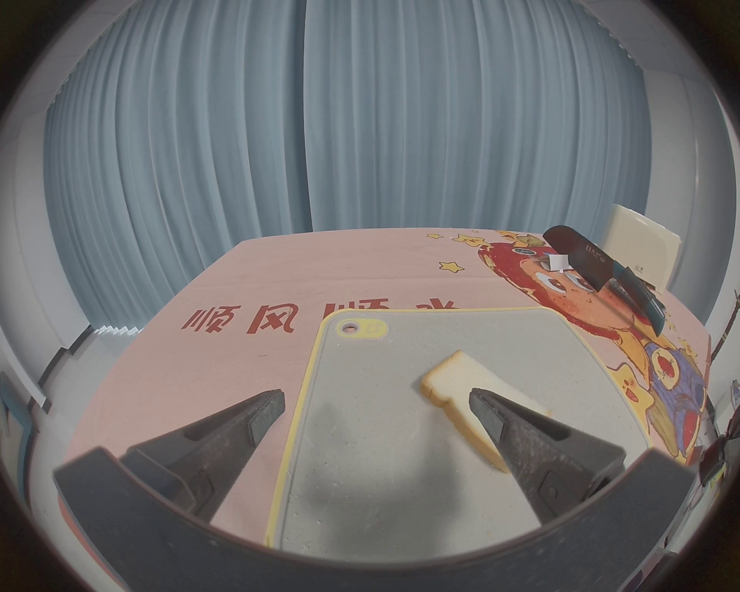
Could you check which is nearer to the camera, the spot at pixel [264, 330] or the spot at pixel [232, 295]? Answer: the spot at pixel [264, 330]
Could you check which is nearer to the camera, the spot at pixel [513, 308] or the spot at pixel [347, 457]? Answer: the spot at pixel [347, 457]
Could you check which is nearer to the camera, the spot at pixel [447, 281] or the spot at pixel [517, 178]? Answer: the spot at pixel [447, 281]
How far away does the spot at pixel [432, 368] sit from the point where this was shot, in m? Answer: 0.13 metres
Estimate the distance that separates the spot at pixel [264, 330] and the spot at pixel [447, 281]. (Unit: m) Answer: 0.21 metres
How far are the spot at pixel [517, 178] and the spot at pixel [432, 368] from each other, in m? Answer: 1.25 metres
